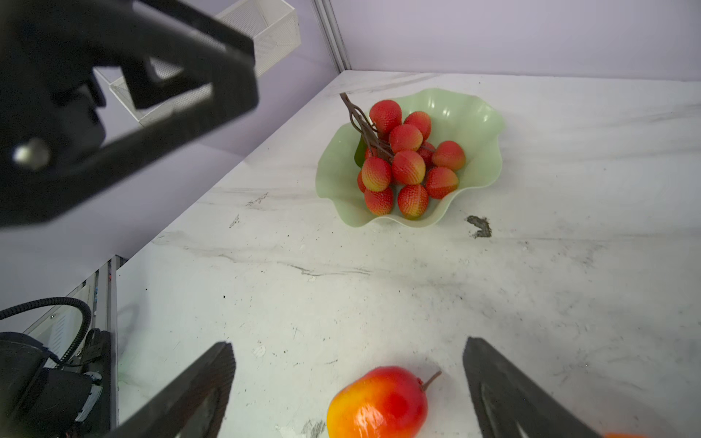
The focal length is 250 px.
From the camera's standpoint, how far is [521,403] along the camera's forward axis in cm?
6.4

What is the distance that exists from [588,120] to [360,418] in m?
0.394

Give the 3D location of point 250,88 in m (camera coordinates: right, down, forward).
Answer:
(-0.034, -0.041, 0.087)

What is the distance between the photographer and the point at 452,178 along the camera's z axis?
0.286 metres

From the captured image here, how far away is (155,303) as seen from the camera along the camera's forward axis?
0.400 metres

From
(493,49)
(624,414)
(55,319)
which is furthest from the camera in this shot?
(55,319)

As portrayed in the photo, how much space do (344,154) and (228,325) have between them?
0.271 metres

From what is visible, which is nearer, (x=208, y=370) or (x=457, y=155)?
(x=208, y=370)

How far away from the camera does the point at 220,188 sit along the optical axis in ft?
1.816

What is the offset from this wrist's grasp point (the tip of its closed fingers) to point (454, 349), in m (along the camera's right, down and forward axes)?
(0.095, 0.062, 0.120)

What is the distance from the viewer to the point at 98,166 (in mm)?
77

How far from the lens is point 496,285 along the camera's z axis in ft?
0.758

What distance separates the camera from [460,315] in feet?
0.746

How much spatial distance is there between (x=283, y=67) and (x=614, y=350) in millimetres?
731

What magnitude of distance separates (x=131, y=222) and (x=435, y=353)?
2.162 feet

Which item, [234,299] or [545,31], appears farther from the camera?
[545,31]

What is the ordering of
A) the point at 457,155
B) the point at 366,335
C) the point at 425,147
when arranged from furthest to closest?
the point at 425,147, the point at 457,155, the point at 366,335

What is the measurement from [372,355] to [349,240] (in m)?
0.132

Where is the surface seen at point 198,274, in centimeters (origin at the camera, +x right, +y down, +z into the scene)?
(-24.1, 9.7, 40.3)

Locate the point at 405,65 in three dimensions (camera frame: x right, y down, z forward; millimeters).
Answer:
(141, -324, 583)

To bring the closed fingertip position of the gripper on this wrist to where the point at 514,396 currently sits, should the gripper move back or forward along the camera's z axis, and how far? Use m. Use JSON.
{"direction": "back", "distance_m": 0.027}

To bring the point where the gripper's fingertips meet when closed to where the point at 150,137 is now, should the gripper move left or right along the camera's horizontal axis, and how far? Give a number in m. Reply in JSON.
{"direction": "left", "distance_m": 0.063}

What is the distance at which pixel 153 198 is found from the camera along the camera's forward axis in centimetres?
56.2

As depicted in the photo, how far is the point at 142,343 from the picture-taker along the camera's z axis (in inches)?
14.07

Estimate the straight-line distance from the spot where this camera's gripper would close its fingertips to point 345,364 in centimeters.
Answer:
17.1

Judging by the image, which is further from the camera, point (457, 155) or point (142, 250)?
point (142, 250)

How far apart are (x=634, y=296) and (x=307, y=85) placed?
0.722 metres
